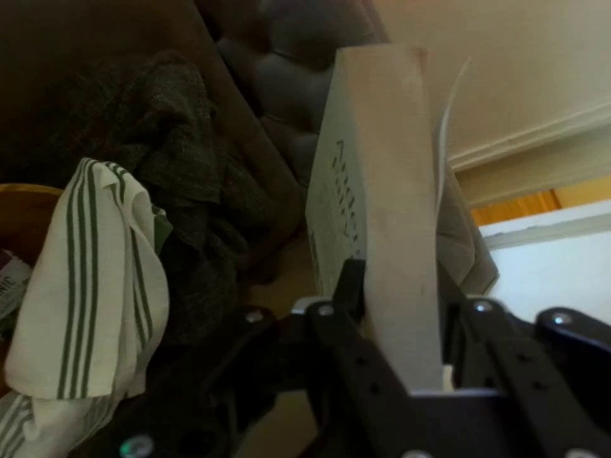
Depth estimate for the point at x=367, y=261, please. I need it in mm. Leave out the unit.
162
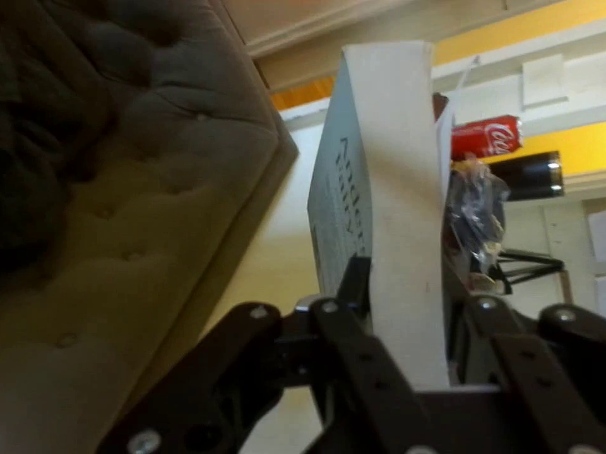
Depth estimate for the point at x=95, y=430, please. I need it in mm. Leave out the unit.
546
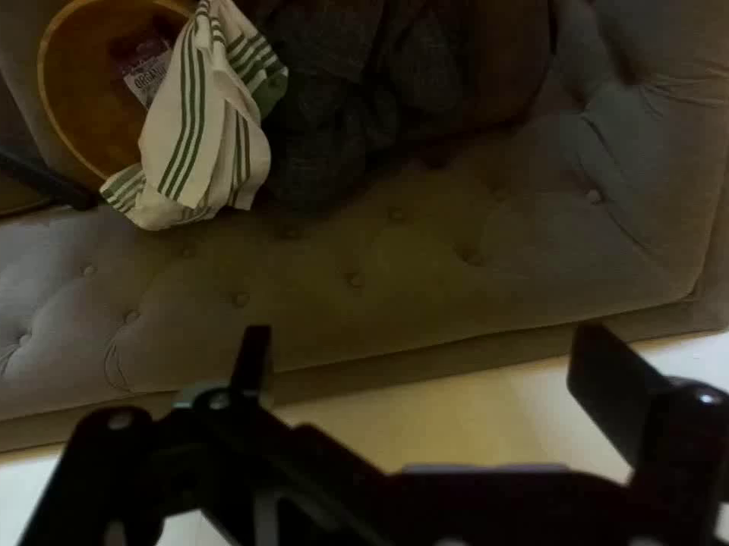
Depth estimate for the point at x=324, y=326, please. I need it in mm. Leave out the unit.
720
